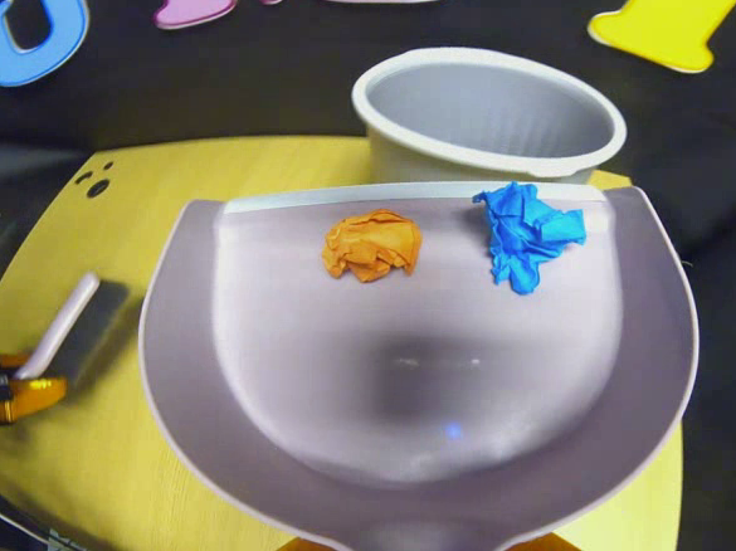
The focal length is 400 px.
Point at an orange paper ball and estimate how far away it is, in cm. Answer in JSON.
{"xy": [371, 244], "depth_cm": 16.3}
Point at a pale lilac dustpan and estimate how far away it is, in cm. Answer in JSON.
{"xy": [420, 396], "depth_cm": 16.0}
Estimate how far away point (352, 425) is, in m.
0.155
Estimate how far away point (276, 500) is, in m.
0.116
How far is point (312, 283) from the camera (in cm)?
17.1
